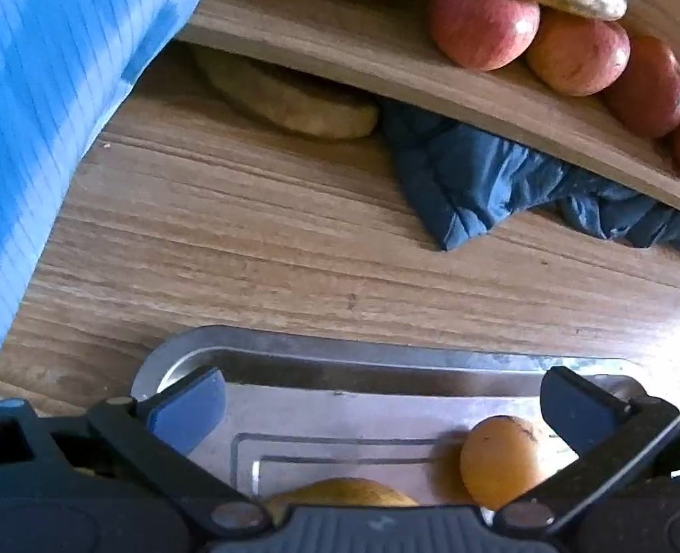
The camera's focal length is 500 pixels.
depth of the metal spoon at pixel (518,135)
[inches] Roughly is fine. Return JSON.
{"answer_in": null}
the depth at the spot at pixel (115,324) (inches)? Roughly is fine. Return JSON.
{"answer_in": 8}
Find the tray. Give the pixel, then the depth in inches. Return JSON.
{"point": [379, 362], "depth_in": 9}
